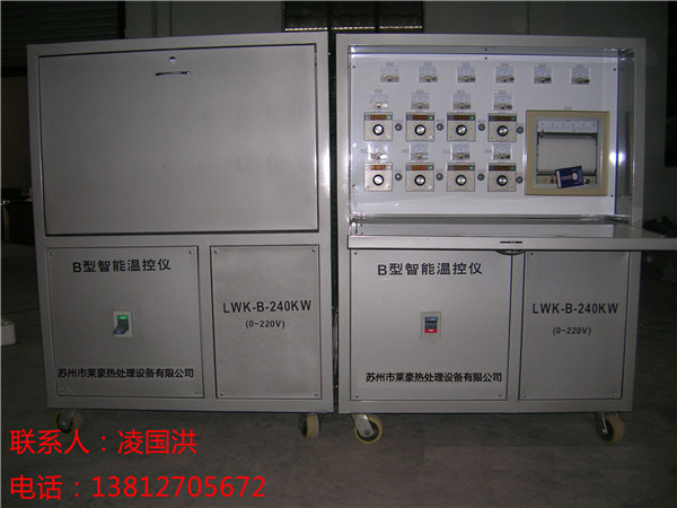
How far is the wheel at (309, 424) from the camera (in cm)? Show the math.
Endpoints: (309, 413), (309, 439)
Physical size ≈ 9.0 cm
Size in pixels = 439 − 413 = 26 px
Focal length ≈ 660 px
Depth = focal length × physical size / size in pixels = 660 × 9.0 / 26 = 228.5 cm
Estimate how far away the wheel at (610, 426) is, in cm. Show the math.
Endpoints: (610, 413), (610, 443)
Physical size ≈ 10.3 cm
Size in pixels = 443 − 413 = 30 px
Depth = focal length × physical size / size in pixels = 660 × 10.3 / 30 = 226.6 cm
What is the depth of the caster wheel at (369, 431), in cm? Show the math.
Endpoints: (353, 429), (383, 429)
Physical size ≈ 10.4 cm
Size in pixels = 383 − 353 = 30 px
Depth = focal length × physical size / size in pixels = 660 × 10.4 / 30 = 228.8 cm
